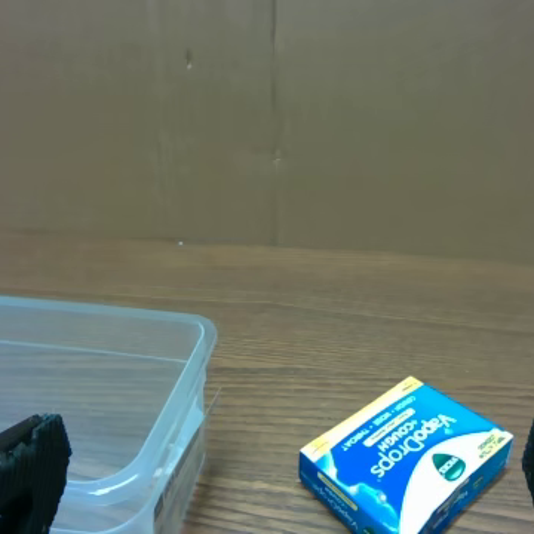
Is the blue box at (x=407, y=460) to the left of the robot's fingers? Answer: No
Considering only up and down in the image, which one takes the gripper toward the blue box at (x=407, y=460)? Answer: Down
